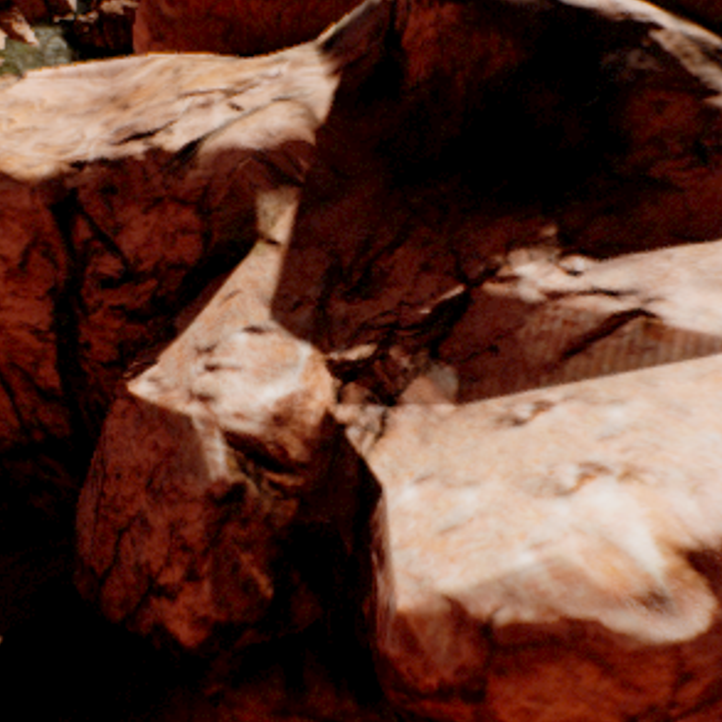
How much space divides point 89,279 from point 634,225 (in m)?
10.2

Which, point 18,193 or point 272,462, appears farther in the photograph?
point 18,193

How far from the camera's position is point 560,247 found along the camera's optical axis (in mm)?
13169

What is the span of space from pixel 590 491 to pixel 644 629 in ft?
5.73

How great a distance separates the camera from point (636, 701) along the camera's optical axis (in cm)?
749

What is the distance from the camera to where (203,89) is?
56.3 ft

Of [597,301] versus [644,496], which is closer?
[644,496]

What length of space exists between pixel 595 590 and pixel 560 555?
468 mm

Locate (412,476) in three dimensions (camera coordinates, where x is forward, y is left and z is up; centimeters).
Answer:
(1082, -64, -152)

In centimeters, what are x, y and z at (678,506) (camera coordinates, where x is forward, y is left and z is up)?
(820, -307, -139)

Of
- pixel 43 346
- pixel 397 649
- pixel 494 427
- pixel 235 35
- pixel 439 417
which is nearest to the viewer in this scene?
pixel 397 649

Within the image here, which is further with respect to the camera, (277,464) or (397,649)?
(277,464)

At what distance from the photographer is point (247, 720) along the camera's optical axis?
34.5 ft

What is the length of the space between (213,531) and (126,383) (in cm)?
308

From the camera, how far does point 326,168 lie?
15700 mm

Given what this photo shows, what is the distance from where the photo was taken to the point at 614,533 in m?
8.08

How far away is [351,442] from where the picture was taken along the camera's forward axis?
37.7 feet

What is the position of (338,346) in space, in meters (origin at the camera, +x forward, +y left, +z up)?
(12.70, 0.41, 0.28)

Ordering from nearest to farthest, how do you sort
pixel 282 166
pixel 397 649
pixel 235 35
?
1. pixel 397 649
2. pixel 282 166
3. pixel 235 35

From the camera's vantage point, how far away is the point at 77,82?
62.2 ft

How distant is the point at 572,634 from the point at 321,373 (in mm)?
5864

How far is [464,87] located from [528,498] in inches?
373

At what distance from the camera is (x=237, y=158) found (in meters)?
14.7
